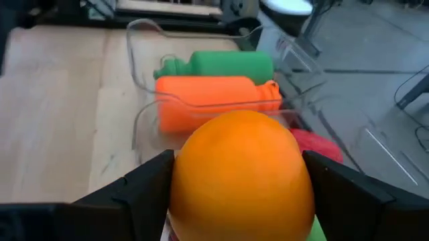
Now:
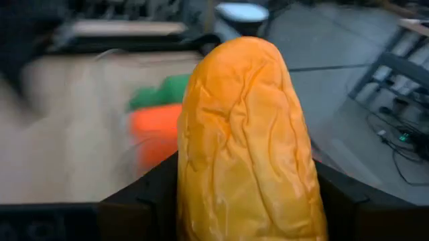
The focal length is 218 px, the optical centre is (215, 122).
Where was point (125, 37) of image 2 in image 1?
[164, 14]
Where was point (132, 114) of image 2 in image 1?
[160, 79]
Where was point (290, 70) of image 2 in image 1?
[332, 72]
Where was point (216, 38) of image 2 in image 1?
[255, 22]
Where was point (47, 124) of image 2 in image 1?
[83, 84]
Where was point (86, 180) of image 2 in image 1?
[109, 138]
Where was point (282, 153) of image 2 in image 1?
moved
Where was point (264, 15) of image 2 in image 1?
[309, 9]
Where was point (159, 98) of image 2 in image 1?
[188, 70]
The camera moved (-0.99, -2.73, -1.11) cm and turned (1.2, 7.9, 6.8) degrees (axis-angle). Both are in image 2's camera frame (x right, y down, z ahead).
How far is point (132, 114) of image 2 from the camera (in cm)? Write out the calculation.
Same point in image 1: (160, 79)
Lens distortion: small
Without the rotation = (160, 79) rotated by (-1.2, -7.9, -6.8) degrees = (122, 91)
Shift in y = 91 - 114 = -23 px
Pixels from centre = 91 - 122 = -31 px
Depth = (focal length * move down - pixels from centre * move ahead) / shift = (218 * (-2.73) - (-31) * (-1.11)) / (-23) = (-595.14 - 34.41) / (-23) = -629.55 / (-23) = 27.4 cm
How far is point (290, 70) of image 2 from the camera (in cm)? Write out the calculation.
Same point in image 1: (332, 72)
Lens distortion: small
Without the rotation = (332, 72) rotated by (-1.2, -7.9, -6.8) degrees = (289, 69)
Shift in x = 289 - 290 = -1 px, too small to triangulate
Depth: about 239.6 cm
